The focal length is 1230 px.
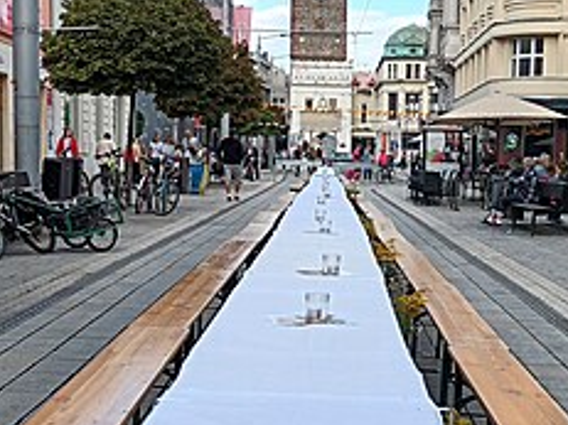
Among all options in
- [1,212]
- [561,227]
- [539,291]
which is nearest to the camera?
[539,291]

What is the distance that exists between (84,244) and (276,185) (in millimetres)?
30290

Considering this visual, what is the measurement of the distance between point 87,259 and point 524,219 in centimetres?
1129

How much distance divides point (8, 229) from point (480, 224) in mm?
10216

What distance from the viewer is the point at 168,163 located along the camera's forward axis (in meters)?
25.0

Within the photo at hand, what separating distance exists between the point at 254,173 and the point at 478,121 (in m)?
28.9

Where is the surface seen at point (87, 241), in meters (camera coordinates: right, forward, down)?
(-2.39, 15.02, 0.36)

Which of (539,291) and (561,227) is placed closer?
(539,291)

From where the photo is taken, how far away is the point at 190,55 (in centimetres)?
2362

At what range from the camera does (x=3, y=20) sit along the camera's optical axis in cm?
2924

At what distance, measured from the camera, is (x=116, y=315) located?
372 inches

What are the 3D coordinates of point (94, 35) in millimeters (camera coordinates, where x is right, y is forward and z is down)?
(-3565, 23474, -3336)

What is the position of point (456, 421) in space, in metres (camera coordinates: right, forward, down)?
(0.60, 4.23, 0.73)

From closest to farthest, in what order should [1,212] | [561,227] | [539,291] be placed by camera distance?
[539,291] → [1,212] → [561,227]

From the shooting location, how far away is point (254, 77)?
4489 cm

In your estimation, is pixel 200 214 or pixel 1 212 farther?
pixel 200 214

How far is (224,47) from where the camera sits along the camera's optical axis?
2649 centimetres

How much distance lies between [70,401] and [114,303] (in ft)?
20.0

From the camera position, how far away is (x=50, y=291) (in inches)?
428

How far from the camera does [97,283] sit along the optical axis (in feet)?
37.9

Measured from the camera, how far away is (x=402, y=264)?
8.98 m

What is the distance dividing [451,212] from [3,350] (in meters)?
19.3
